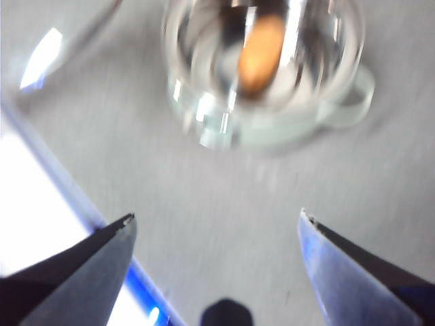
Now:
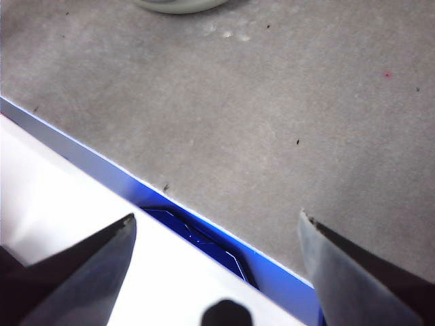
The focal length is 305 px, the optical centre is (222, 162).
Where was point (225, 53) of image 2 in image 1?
[254, 193]
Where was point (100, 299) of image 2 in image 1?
on the gripper
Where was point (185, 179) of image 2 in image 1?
[183, 301]
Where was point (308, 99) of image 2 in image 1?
hidden
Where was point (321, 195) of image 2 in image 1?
out of view
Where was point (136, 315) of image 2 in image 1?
out of view
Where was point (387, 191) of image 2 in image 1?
out of view
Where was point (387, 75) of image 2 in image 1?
hidden
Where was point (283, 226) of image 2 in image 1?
out of view
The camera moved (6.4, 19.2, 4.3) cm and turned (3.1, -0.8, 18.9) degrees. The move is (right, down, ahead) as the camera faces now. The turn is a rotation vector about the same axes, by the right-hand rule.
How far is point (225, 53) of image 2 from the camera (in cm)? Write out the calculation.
Match in image 1: (254, 193)
Lens distortion: small
Corrected for the turn = (254, 193) rotated by (-3.1, 0.8, -18.9) degrees = (270, 197)
Parallax in y = 197 − 53 = 144 px
Pixels from centre = 197 − 162 = 35 px
Depth = (focal length × move down − pixels from centre × move ahead) / parallax = (305 × 19.2 − 35 × 4.3) / 144 = (5856 − 150.5) / 144 = 5705.5 / 144 = 39.6 cm
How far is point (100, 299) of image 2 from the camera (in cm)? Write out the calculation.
Match in image 1: it moves with the camera, so can't triangulate
Estimated depth ≈ 9.7 cm
